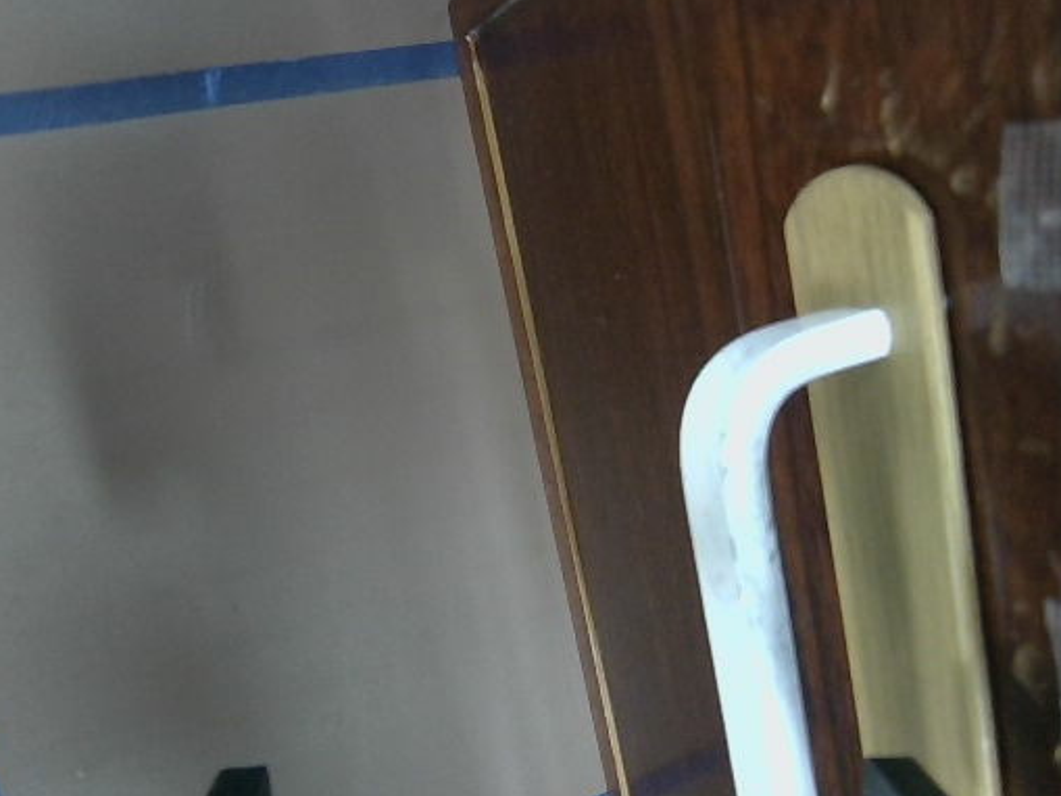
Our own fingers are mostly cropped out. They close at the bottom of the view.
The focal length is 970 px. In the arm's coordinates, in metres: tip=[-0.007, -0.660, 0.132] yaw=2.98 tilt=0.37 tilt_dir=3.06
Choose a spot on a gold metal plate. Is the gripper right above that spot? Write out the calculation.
Gold metal plate: pixel (886, 559)
Where the gripper would land: (370, 601)
Gap right in the image ≈ 0.049 m
Gap up in the image ≈ 0.037 m
Image right, in the arm's axes = (cos(yaw), sin(yaw)) = (cos(2.98), sin(2.98)) = (-0.987, 0.161)
Image up, in the arm's axes = (-sin(yaw), cos(yaw)) = (-0.161, -0.987)
Move = gap right × image right + gap up × image up = 0.049 × (-0.987, 0.161) + 0.037 × (-0.161, -0.987) = (-0.054, -0.029) m
New position = tip + move = (-0.007, -0.660) + (-0.054, -0.029) = (-0.061, -0.689) m
Length of the move = √((-0.054)² + (-0.029)²) = 0.061 m
Lined up (within 0.02 m)? 0.061 ≥ 0.02, so no
